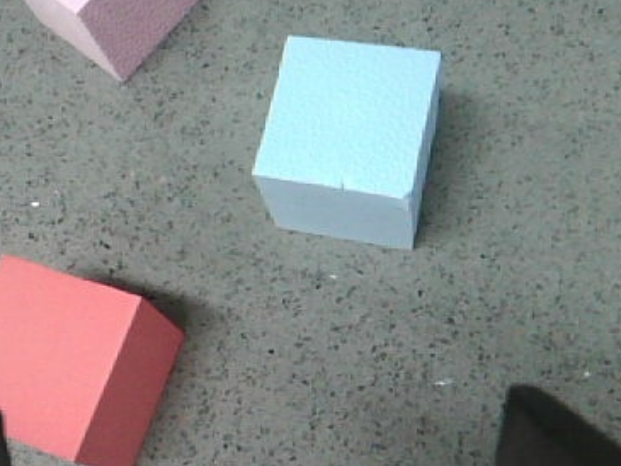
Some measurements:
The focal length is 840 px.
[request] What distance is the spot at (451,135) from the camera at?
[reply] About 14.6 in
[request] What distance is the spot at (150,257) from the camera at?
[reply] About 14.5 in
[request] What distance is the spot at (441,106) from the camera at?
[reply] About 14.8 in
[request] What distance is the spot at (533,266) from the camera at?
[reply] About 13.7 in
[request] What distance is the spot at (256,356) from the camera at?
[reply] About 13.7 in
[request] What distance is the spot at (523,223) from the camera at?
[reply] About 13.9 in
